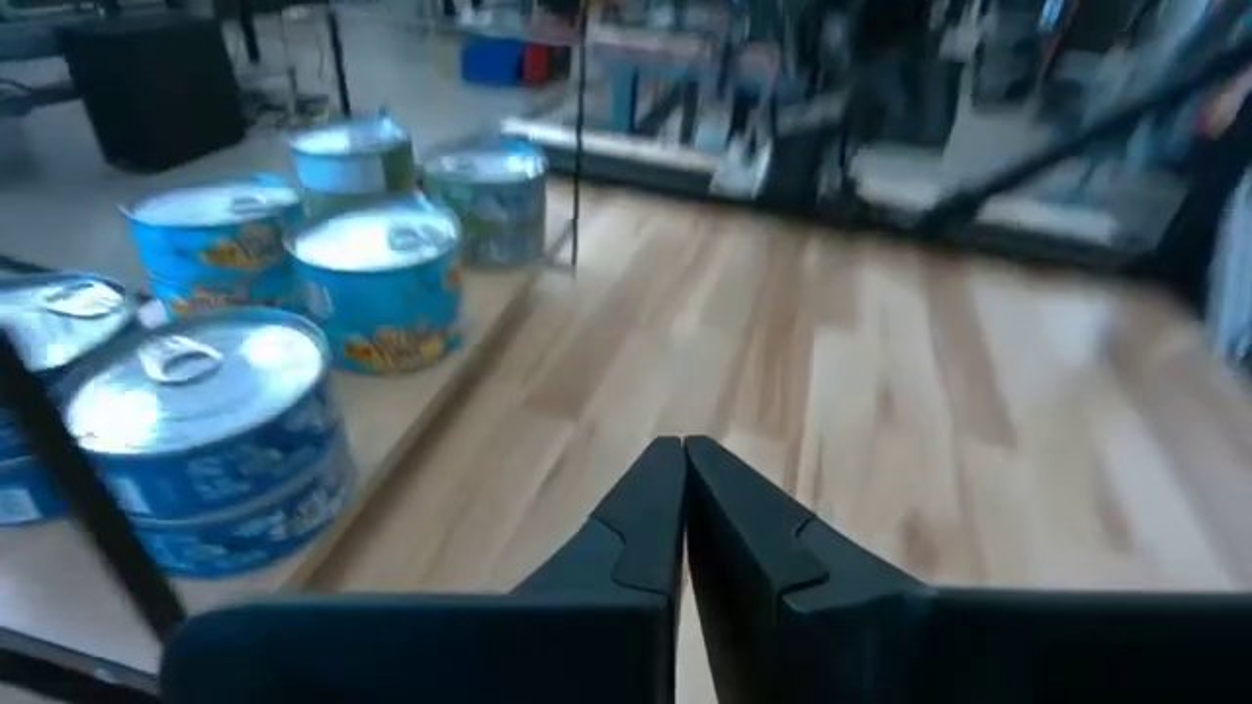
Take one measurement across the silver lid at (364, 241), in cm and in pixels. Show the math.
Real size ≈ 8.0 cm
Endpoints: (295, 256), (457, 223)
Apparent size = √((457 − 295)² + (256 − 223)²) = 165 px
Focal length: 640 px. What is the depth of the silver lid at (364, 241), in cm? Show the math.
Depth = focal length × real size / apparent size = 640 × 8.0 / 165 = 31.0 cm
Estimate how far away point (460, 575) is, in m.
0.291
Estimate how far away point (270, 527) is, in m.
0.225
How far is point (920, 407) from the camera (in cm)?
41.5
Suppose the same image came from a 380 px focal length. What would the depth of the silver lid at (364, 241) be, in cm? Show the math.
Depth = focal length × real size / apparent size = 380 × 8.0 / 165 = 18.4 cm
